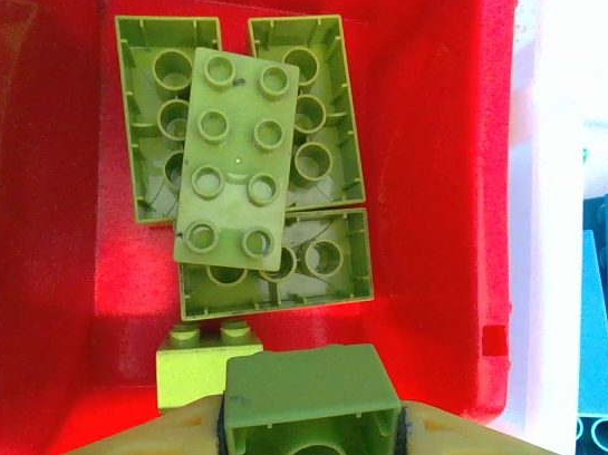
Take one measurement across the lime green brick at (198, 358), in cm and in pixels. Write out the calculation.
Actual size ≈ 3.1 cm
Edges: (156, 372), (258, 339)
Size in the image = √((258 - 156)² + (372 - 339)²) = 107 px
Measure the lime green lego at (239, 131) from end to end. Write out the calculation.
Actual size ≈ 6.2 cm
Edges: (225, 266), (247, 57)
Size in the image = √((247 - 225)² + (266 - 57)²) = 210 px
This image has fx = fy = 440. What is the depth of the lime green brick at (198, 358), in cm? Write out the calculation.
Depth = focal length × actual size / size in the image = 440 × 3.1 / 107 = 12.7 cm
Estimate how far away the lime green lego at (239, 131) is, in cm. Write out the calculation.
Depth = focal length × actual size / size in the image = 440 × 6.2 / 210 = 13.0 cm
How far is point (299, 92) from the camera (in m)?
0.147
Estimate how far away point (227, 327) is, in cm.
13.6
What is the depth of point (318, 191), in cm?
14.9
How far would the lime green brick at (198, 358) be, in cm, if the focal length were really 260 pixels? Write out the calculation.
Depth = focal length × actual size / size in the image = 260 × 3.1 / 107 = 7.5 cm
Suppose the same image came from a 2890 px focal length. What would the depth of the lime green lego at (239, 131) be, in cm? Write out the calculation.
Depth = focal length × actual size / size in the image = 2890 × 6.2 / 210 = 85.3 cm
